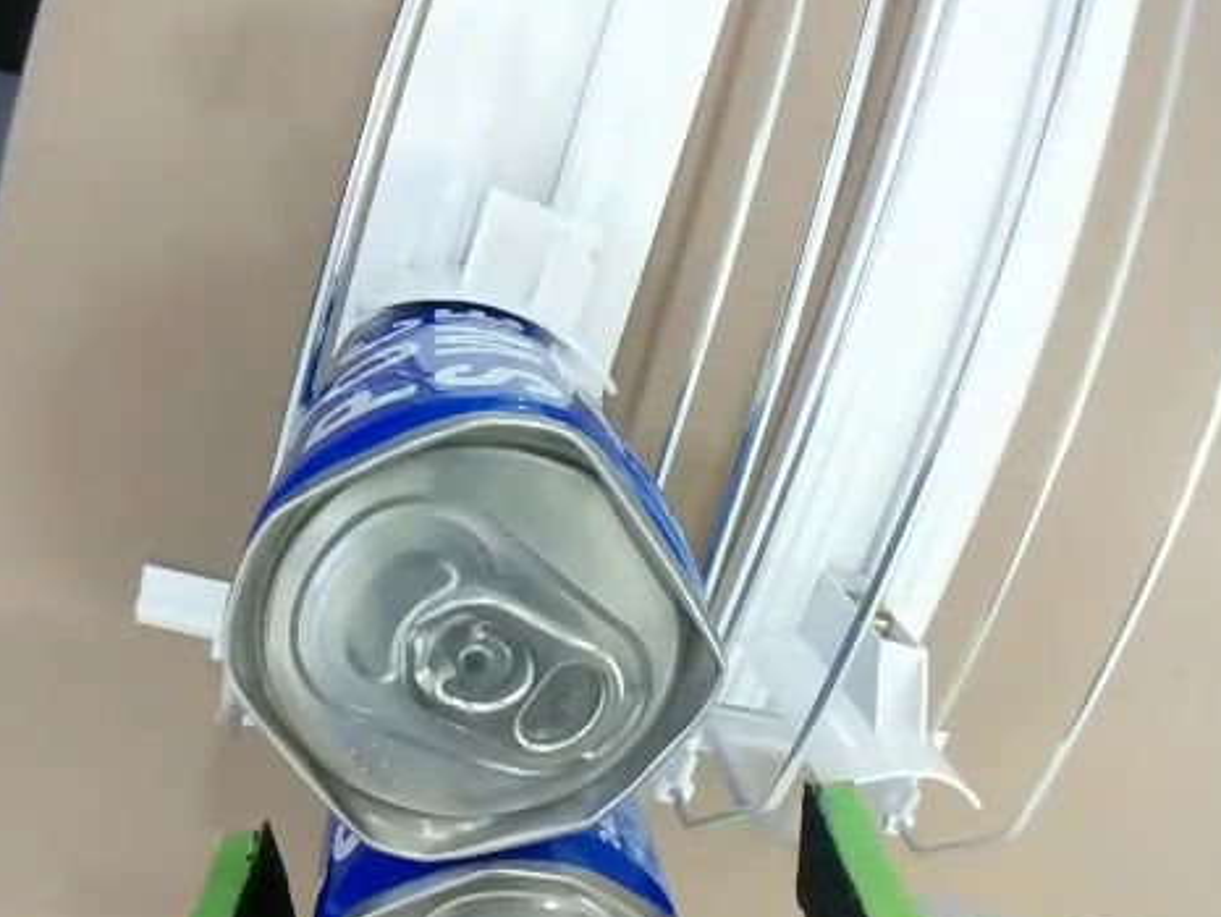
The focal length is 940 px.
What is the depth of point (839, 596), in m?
0.244
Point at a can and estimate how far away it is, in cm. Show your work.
Pixel: (472, 645)
Opposite edges: (254, 718), (639, 468)
Size in the image = √((639 − 254)² + (718 − 468)²) = 459 px
True size ≈ 4.8 cm
Distance = focal length × true size / size in the image = 940 × 4.8 / 459 = 9.8 cm
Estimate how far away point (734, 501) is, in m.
0.241
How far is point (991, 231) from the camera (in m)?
0.220
